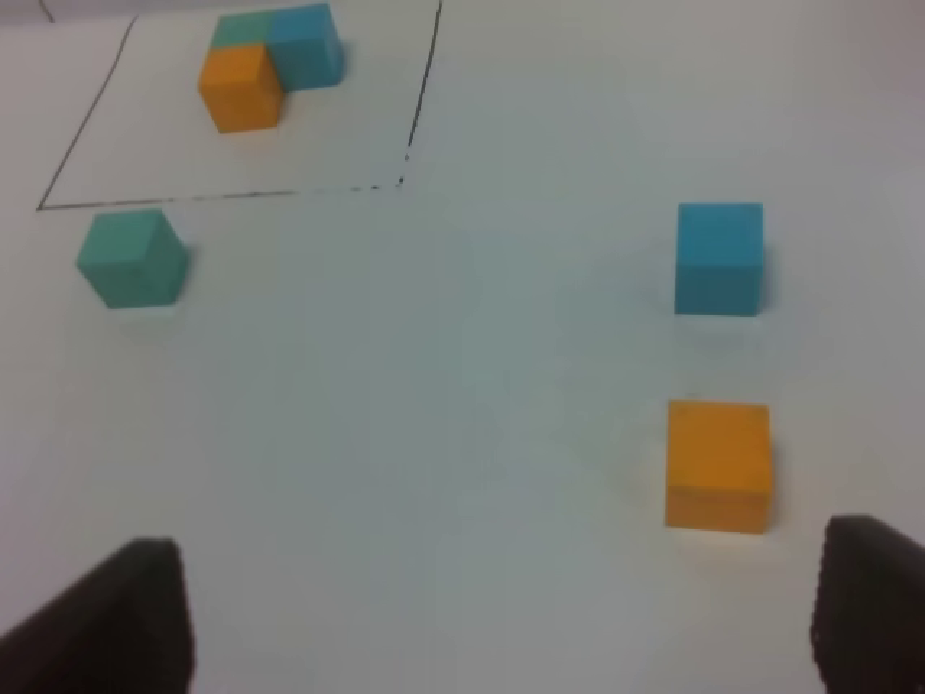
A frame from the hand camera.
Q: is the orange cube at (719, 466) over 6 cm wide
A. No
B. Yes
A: A. No
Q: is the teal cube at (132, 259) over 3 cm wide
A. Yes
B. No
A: A. Yes
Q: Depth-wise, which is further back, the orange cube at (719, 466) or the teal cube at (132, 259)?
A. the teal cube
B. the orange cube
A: A. the teal cube
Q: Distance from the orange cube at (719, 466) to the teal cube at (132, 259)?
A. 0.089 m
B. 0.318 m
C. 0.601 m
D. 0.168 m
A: B. 0.318 m
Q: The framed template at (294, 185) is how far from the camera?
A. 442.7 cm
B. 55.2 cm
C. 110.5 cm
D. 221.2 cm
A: B. 55.2 cm
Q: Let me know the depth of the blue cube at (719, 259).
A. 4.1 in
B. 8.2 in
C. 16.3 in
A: C. 16.3 in
